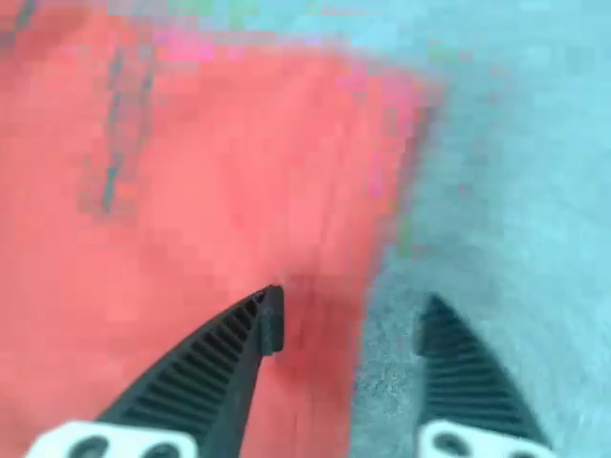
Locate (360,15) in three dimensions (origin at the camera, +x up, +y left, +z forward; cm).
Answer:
(8.0, -2.2, 16.6)

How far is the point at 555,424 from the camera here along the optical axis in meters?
0.155

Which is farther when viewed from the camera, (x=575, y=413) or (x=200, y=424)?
(x=575, y=413)

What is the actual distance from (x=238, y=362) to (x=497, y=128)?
145mm

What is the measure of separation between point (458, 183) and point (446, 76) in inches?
1.70

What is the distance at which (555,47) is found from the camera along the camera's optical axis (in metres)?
0.183

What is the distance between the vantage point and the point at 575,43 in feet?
0.605

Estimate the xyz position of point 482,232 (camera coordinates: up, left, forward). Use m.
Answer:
(-0.003, -0.076, 0.183)

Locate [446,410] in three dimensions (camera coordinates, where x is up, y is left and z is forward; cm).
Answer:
(-3.4, -2.7, 8.1)

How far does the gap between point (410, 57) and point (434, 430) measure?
0.465 ft

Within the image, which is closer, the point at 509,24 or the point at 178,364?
the point at 178,364

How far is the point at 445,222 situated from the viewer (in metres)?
0.180

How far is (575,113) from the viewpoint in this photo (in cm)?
18.5

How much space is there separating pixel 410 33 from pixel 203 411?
153 millimetres

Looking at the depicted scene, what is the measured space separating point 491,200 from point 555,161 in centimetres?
3.4

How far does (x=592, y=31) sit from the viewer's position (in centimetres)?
18.6

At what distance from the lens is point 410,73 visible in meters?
0.171

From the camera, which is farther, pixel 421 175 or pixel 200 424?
pixel 421 175

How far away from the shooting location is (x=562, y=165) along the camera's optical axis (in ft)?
0.610

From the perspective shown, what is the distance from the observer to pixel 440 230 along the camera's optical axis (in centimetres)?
18.0
